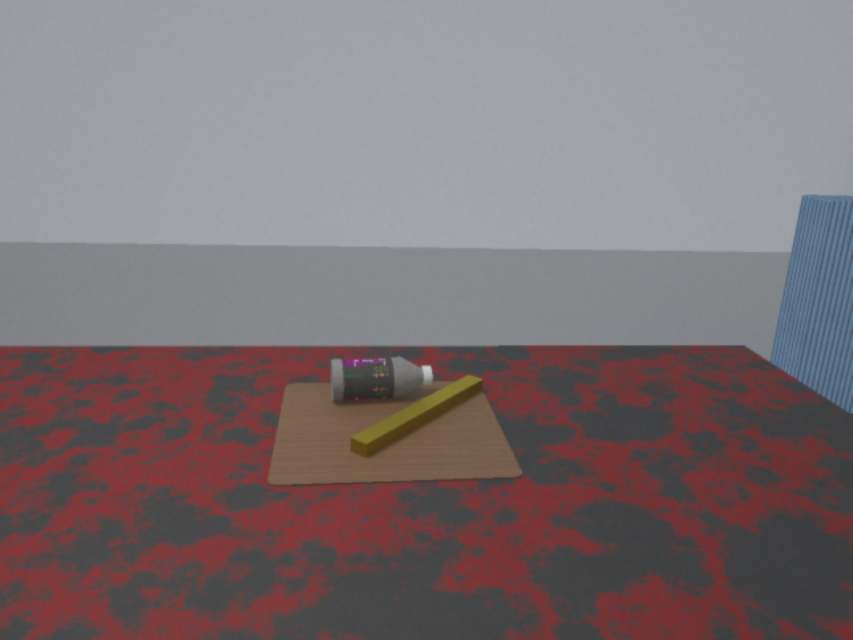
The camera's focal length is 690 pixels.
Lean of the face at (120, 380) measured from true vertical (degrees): 90
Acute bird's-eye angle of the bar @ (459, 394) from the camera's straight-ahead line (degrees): 36
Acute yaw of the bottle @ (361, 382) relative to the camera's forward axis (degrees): 78
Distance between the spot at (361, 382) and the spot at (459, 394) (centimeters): 14.8
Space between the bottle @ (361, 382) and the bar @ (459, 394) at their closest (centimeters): 2.0
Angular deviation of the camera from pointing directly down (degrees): 72
